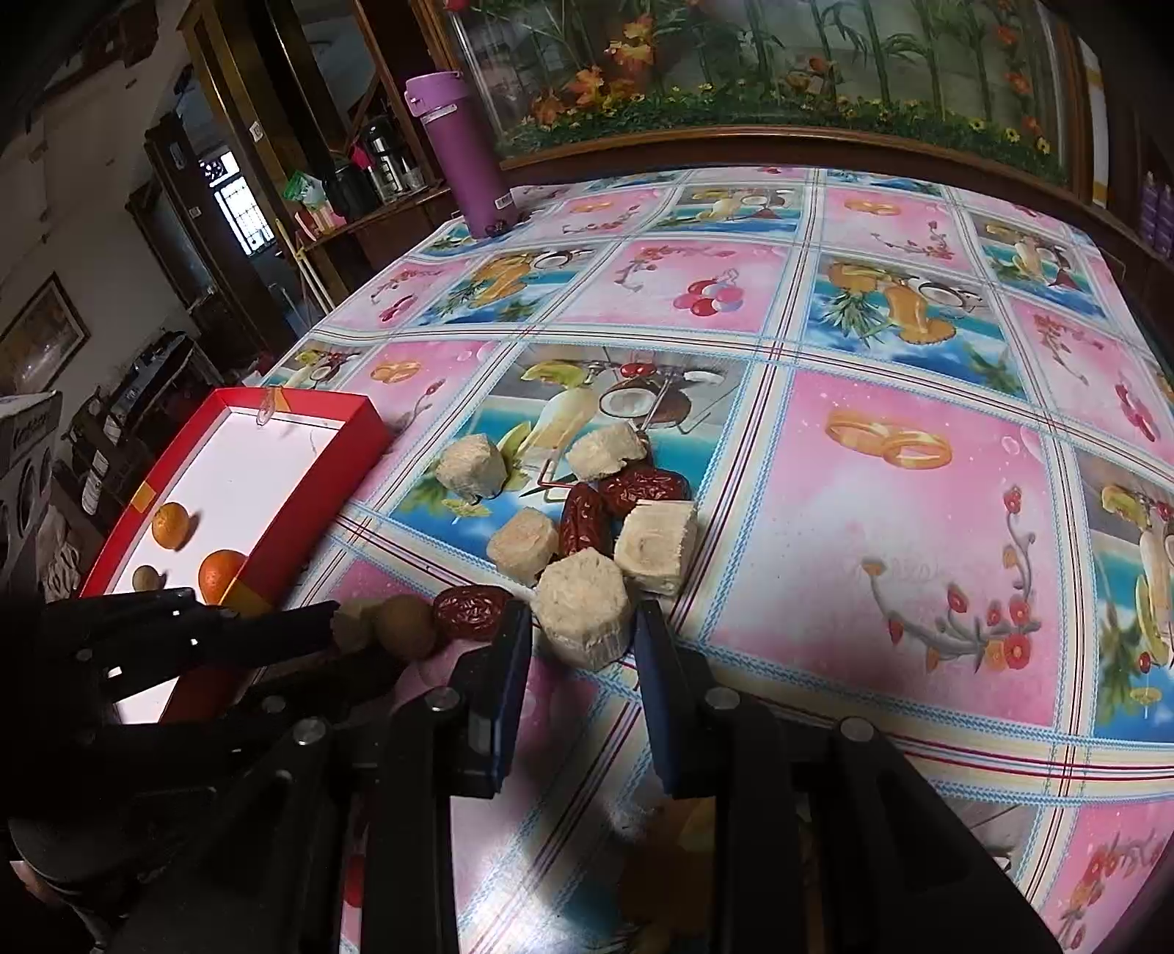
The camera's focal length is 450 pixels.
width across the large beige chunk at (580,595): 2.4 centimetres
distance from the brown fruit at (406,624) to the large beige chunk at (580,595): 5.9 centimetres
